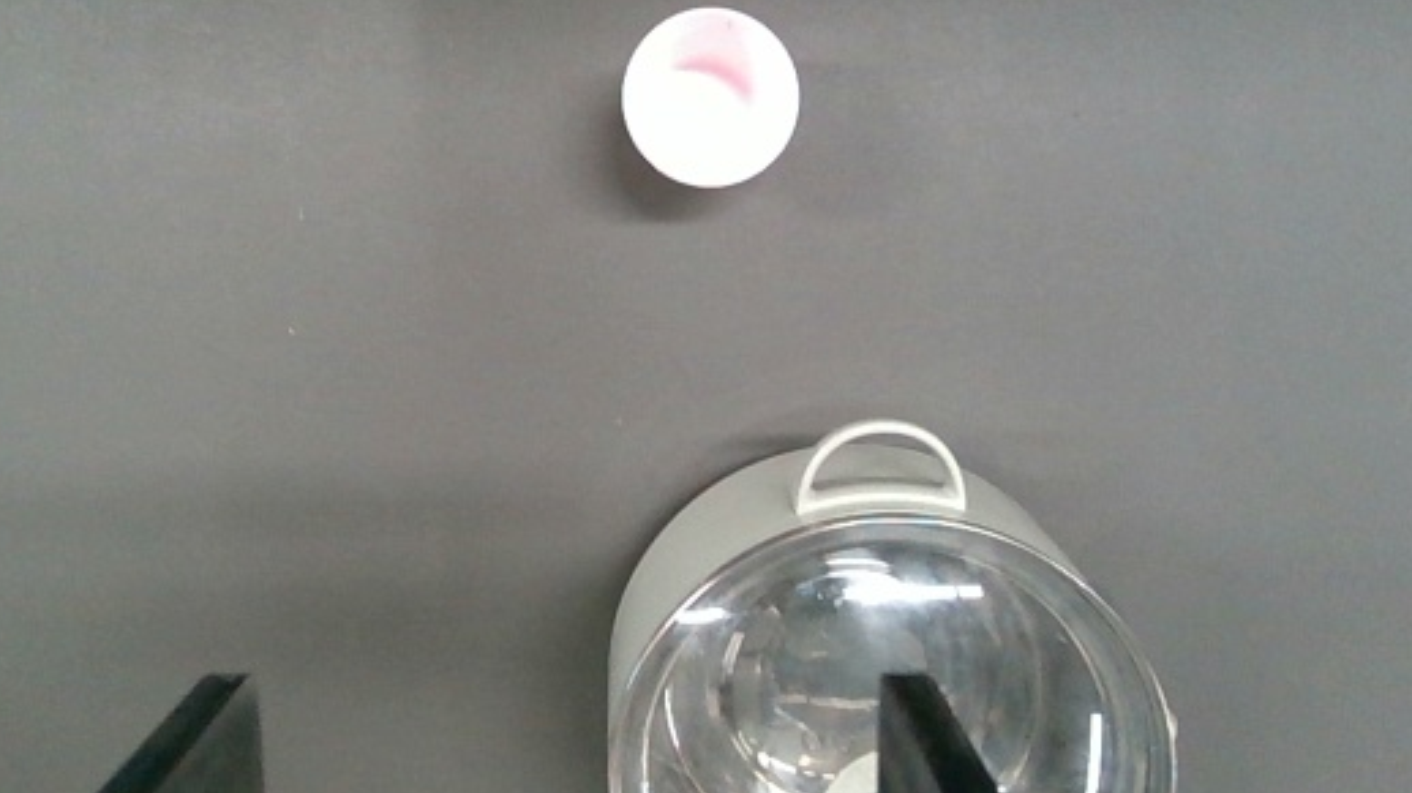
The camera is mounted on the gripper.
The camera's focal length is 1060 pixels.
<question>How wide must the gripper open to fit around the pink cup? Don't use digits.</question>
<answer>Eight centimetres</answer>
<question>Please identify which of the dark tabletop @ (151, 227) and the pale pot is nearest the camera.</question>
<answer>The pale pot</answer>
